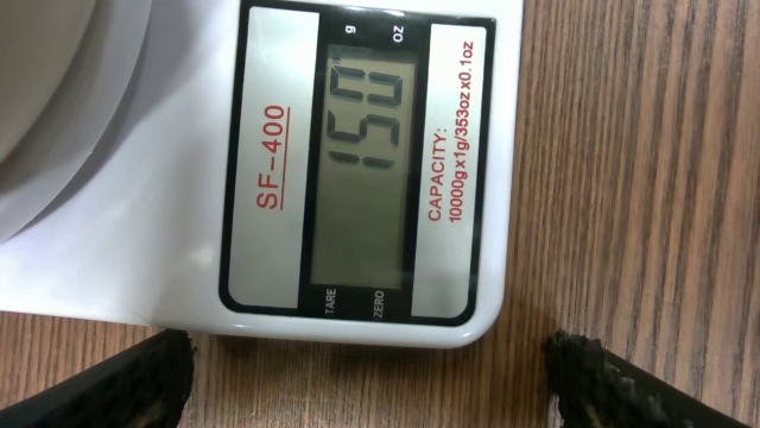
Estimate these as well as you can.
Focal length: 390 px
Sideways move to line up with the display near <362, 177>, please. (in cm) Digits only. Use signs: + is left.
0.3

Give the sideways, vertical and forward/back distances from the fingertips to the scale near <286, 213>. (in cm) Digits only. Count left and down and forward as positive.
1.9, -3.6, 0.5

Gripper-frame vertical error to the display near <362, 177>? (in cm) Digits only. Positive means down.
-4.3

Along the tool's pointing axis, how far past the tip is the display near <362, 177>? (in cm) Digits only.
0.8

